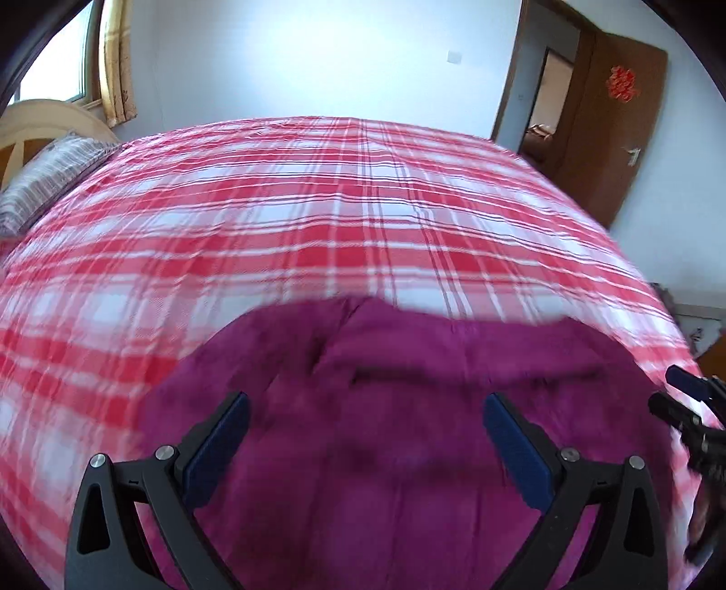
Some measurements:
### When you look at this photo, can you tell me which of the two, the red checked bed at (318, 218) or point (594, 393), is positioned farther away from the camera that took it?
the red checked bed at (318, 218)

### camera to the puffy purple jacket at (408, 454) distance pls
15.1 cm

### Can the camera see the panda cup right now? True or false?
false

